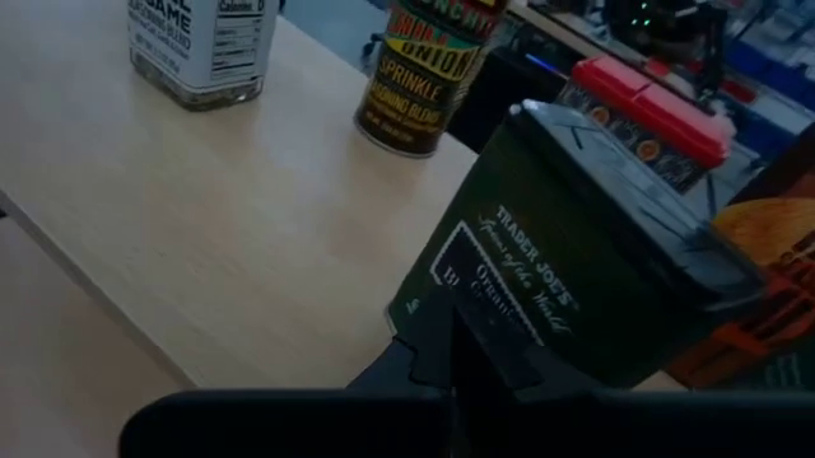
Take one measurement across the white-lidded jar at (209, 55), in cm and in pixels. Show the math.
Physical size ~ 5.7 cm
Edge pixels: (130, 55), (268, 55)
Apparent size = 268 - 130 = 138 px
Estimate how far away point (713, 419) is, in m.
0.04
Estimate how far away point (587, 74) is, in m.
0.16
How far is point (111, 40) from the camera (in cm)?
18.8
